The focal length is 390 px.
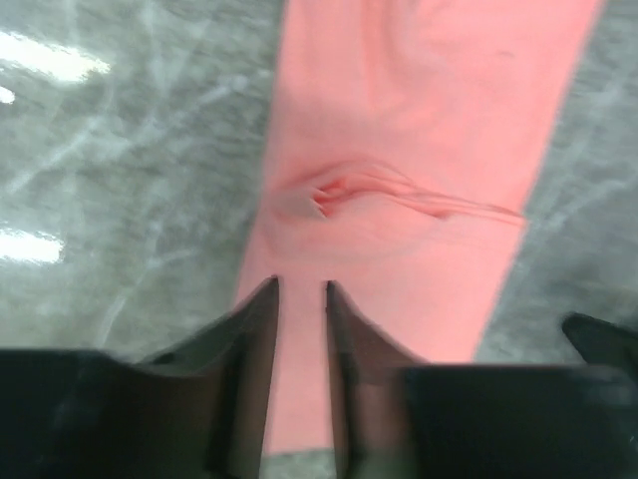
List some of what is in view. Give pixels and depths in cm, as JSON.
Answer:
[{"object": "small pucker", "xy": [339, 190], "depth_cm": 24.8}, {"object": "pink cloth", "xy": [420, 120], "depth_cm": 25.7}]

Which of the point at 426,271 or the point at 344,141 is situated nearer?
the point at 344,141

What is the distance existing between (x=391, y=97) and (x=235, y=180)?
0.356ft

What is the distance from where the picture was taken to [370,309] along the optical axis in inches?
11.65

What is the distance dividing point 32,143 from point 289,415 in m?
0.239

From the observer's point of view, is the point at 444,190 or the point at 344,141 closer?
the point at 344,141

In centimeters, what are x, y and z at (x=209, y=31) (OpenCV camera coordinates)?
(-5.3, -10.4, 19.2)

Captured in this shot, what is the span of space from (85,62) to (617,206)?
0.466 metres

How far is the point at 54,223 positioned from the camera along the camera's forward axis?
191mm

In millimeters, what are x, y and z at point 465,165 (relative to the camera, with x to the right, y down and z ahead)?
(109, -57, 287)

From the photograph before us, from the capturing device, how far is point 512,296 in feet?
1.200

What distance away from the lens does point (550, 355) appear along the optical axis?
432mm

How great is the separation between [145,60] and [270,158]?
7.9 cm

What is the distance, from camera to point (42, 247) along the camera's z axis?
19.2 cm

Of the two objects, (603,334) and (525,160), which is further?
(525,160)

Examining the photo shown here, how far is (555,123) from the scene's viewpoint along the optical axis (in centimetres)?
31.5

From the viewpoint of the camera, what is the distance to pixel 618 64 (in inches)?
12.70

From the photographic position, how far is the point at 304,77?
215mm
